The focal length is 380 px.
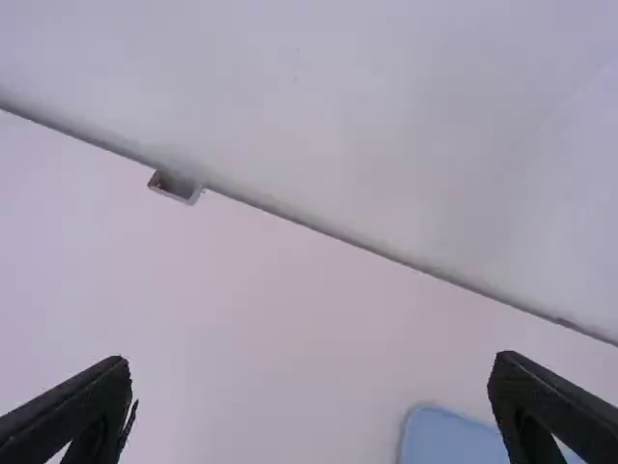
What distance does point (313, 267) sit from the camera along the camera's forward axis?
48.5cm

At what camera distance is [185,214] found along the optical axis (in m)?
0.479

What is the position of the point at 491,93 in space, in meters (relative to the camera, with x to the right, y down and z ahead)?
(0.148, -0.117, 0.306)

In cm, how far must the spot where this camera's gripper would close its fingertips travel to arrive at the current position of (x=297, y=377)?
34.6

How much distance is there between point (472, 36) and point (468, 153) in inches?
4.48

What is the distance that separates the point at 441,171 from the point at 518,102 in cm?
9.9

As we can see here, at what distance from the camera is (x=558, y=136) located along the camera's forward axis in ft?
1.050

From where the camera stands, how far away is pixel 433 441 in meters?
0.414

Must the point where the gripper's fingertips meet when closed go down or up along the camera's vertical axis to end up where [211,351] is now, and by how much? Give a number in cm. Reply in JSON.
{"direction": "down", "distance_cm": 9.0}

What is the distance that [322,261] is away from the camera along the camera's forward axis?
0.491 m

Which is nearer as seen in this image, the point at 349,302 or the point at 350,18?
the point at 350,18

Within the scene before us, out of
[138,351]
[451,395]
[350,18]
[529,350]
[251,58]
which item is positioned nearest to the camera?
[350,18]

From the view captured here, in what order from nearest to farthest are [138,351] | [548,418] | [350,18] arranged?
[548,418]
[350,18]
[138,351]

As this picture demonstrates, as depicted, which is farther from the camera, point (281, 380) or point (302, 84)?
point (281, 380)

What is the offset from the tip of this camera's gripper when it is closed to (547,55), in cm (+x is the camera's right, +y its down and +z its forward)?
(17.2, -16.6, 17.7)

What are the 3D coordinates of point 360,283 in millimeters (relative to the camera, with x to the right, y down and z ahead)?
(65, 61, 489)

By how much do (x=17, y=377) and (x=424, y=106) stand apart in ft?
1.505

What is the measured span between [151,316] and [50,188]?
0.206 metres

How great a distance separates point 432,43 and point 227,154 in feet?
0.883

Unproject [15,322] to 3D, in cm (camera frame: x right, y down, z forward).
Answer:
(-30.0, 8.8, 38.2)

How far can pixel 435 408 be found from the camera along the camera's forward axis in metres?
0.429

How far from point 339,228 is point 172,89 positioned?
10.53 inches

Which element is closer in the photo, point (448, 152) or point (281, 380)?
point (448, 152)

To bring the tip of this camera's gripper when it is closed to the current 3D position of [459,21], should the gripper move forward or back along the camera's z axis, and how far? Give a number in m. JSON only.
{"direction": "forward", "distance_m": 0.176}

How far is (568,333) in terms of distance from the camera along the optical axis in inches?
20.64

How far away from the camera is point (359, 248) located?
1.685ft

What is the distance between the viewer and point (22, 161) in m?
0.463
